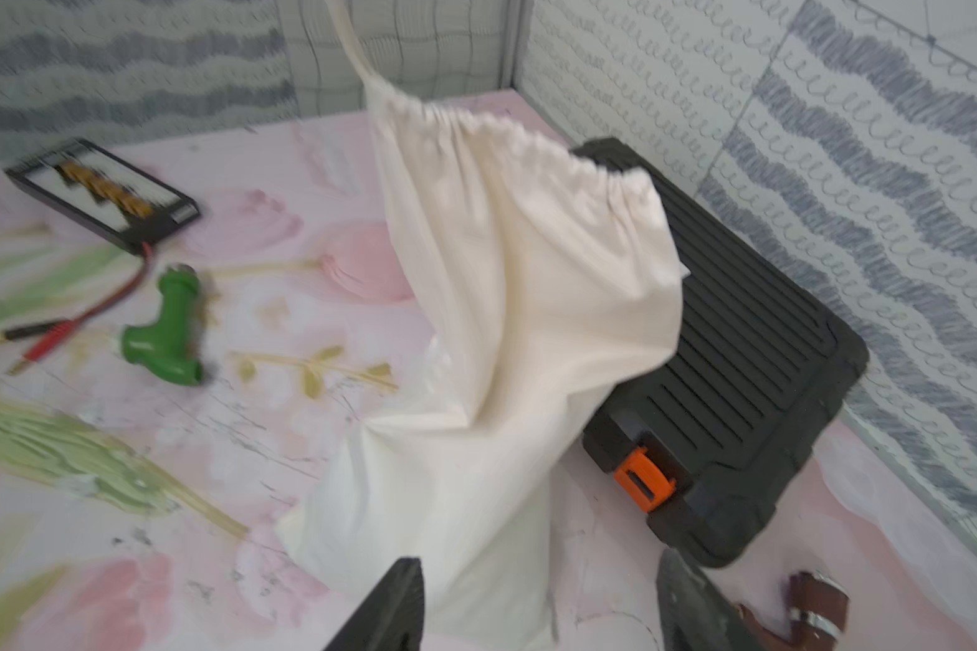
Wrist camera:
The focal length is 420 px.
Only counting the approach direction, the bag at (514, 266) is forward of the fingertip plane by 4.3in.
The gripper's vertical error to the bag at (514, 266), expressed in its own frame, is 1.3in up.
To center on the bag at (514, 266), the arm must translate left.
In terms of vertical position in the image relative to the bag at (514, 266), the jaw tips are further down.
